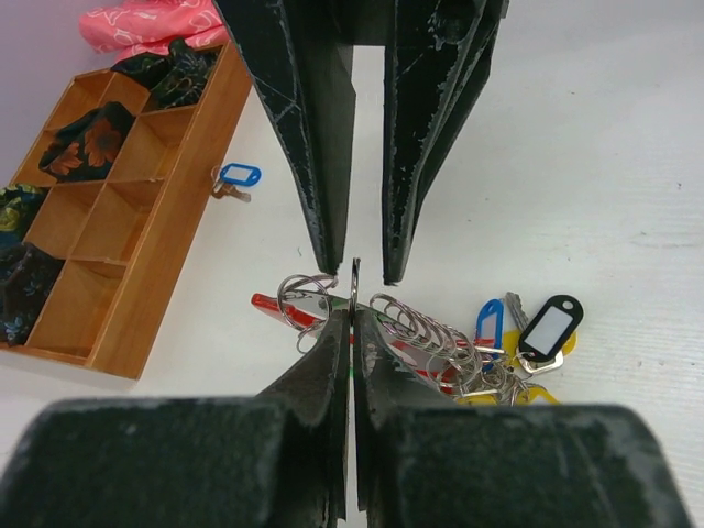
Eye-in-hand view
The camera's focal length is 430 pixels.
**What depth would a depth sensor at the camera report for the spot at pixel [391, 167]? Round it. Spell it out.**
eleven centimetres

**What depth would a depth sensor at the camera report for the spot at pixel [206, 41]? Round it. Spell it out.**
forty-seven centimetres

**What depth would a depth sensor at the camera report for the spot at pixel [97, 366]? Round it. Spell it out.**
thirty-two centimetres

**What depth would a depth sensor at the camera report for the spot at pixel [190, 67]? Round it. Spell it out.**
forty-three centimetres

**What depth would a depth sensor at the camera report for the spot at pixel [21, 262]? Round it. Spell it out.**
thirty-five centimetres

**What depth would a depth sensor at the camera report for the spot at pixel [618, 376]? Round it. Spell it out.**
twenty-three centimetres

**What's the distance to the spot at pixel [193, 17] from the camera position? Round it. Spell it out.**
forty-eight centimetres

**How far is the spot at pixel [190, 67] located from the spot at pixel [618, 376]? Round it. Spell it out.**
forty-five centimetres

